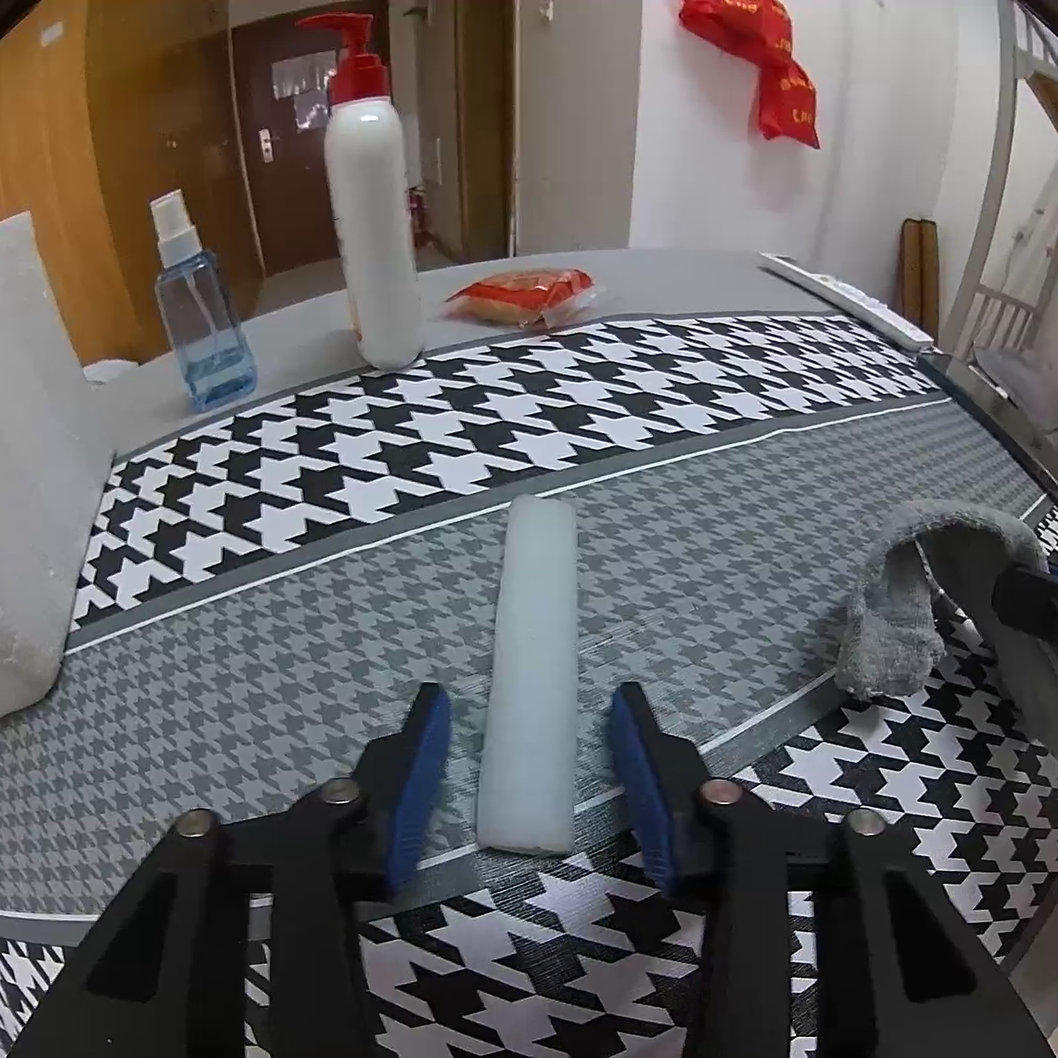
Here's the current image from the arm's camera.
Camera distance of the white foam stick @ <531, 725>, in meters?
Somewhere near 0.116 meters.

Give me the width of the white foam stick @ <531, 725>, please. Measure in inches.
Around 0.9 inches, I'd say.

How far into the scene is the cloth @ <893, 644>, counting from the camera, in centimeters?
10.7 centimeters or so.

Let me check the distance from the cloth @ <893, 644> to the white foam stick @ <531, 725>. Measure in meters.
My estimate is 0.099 meters.

